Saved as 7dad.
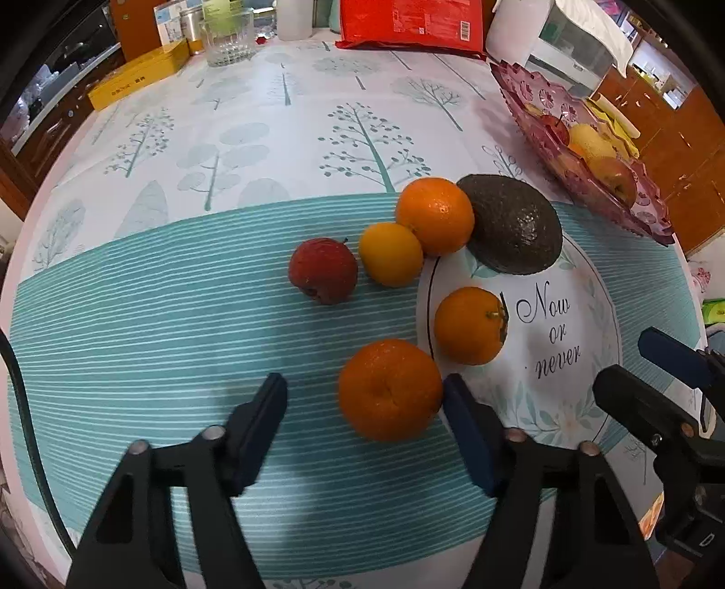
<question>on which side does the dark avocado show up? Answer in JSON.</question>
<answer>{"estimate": "right"}</answer>
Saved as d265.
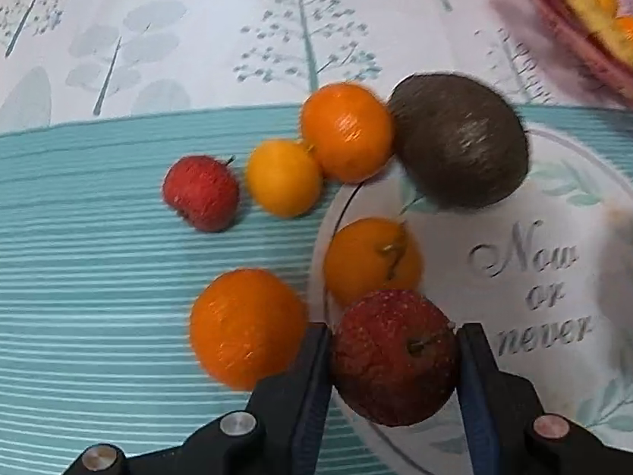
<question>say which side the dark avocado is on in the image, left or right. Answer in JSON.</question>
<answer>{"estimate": "right"}</answer>
